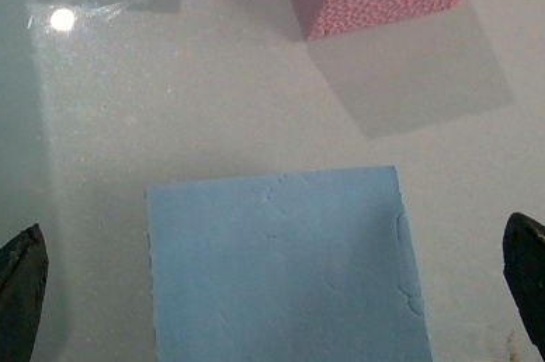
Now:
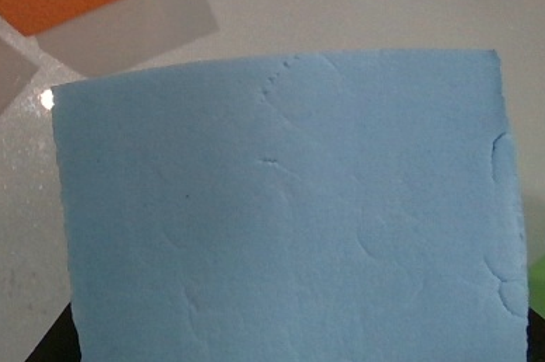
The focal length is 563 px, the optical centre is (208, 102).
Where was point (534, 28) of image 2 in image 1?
out of view
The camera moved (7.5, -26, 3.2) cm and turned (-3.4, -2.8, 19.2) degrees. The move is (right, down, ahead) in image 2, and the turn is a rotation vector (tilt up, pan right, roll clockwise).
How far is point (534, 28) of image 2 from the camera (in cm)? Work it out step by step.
Same point in image 1: out of view, so can't triangulate
Estimated depth ≈ 22.8 cm
